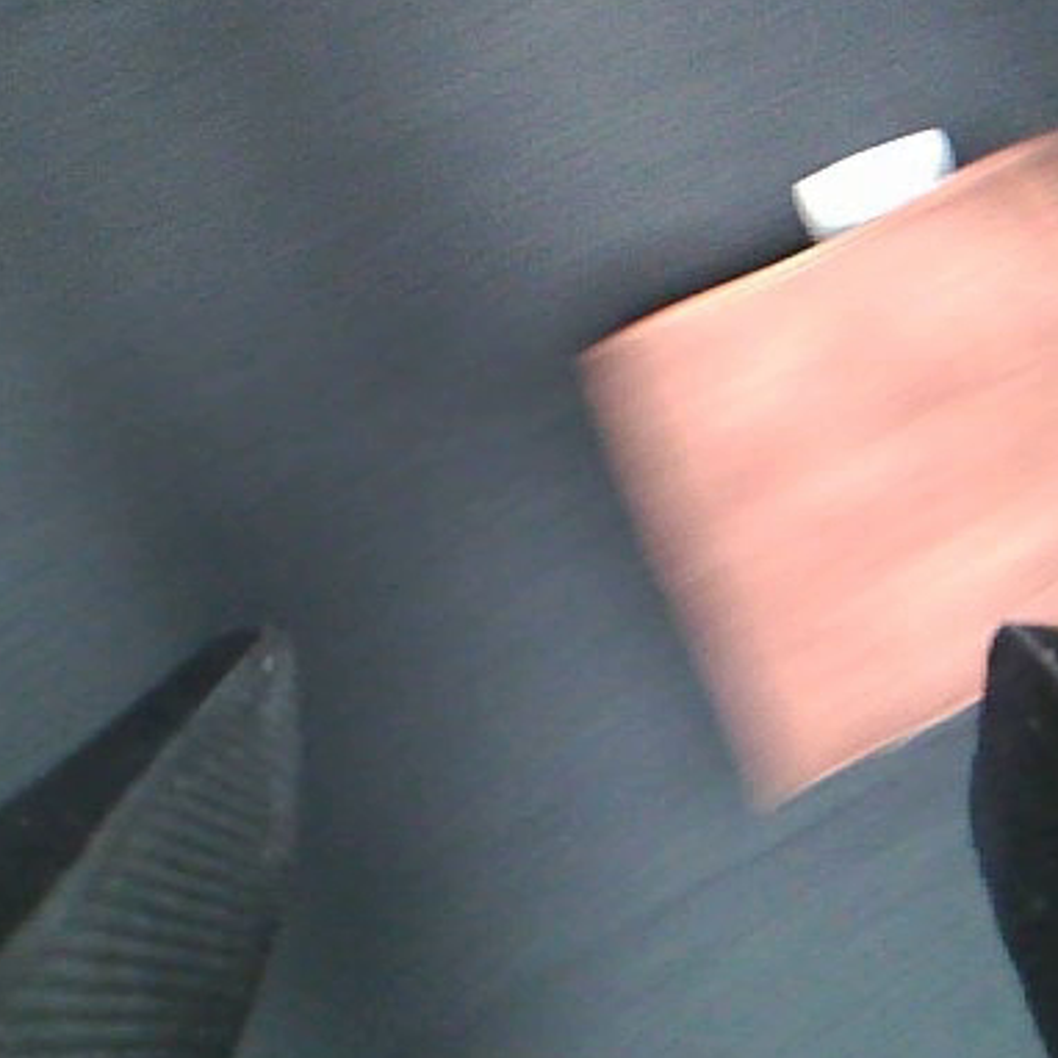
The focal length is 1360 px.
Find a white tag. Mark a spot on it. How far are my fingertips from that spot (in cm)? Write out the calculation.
Where the fingertips would meet: at (636, 725), depth ≈ 12.1 cm
White tag: at (884, 175), depth ≈ 42.1 cm
Ahead = object depth - fingertip depth = 42.1 - 12.1 = 30.0 cm
Right of the fingertips ≈ 7.6 cm
Down from the fingertips ≈ -9.0 cm
Distance = √(ahead² + right² + down²) = √(30.0² + 7.6² + (-9.0)²) = 32.2 cm
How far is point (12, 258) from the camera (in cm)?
37.1
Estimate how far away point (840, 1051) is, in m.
0.380
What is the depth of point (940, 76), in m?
0.431
